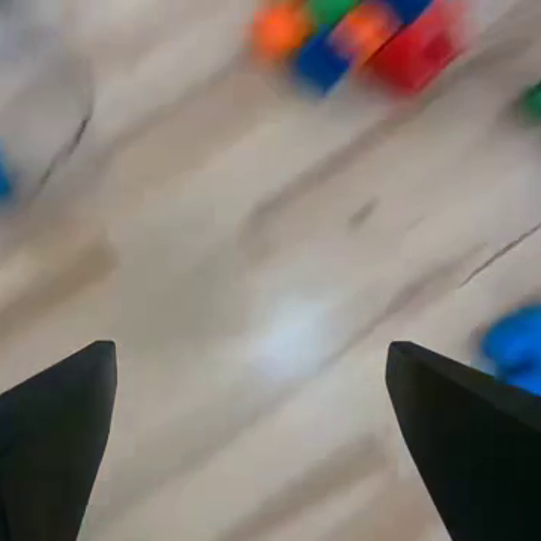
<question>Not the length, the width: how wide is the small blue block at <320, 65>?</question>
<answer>I'd estimate 0.03 metres.</answer>
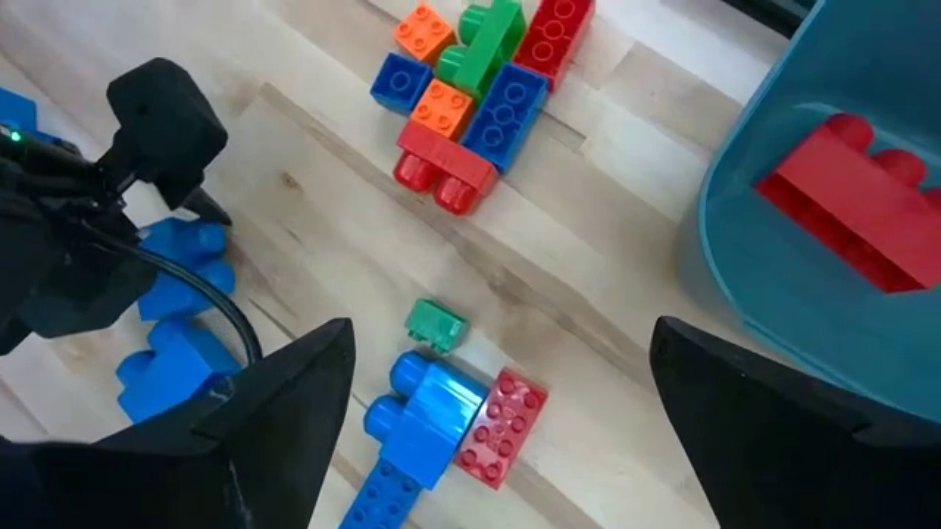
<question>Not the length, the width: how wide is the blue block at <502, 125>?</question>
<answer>I'd estimate 0.04 metres.</answer>
